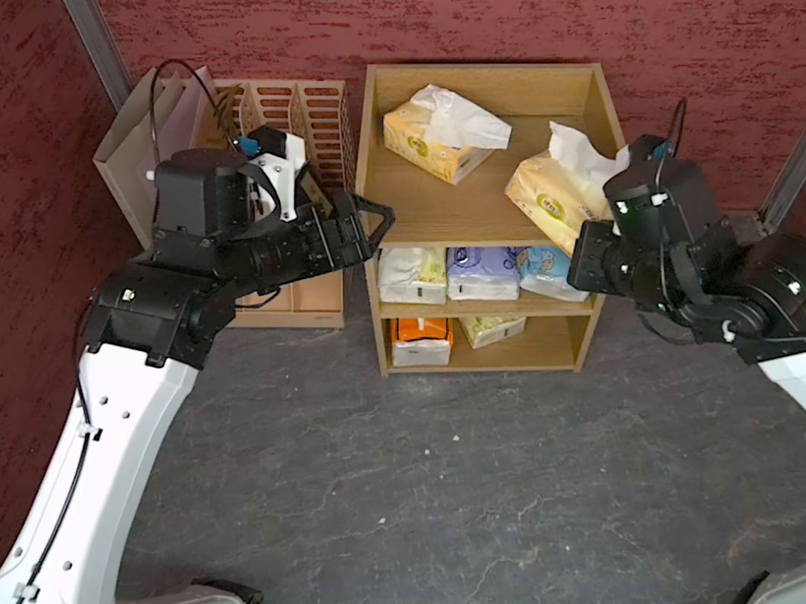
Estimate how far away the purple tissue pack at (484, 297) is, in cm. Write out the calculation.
Edge pixels: (447, 300), (522, 294)
Physical size ≈ 10.5 cm
Size in pixels = √((522 - 447)² + (300 - 294)²) = 75 px
Focal length ≈ 620 px
Depth = focal length · physical size / size in pixels = 620 · 10.5 / 75 = 86.8 cm
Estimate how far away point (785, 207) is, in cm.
123.0
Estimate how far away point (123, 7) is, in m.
0.95
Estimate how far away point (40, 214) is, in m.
0.85
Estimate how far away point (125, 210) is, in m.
0.94
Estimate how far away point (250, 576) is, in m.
0.82
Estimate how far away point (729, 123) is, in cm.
111.7
